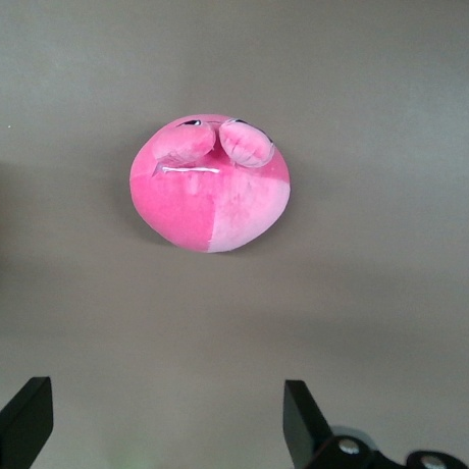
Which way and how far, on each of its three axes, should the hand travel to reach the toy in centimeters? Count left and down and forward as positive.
-2.7, -9.5, 25.4
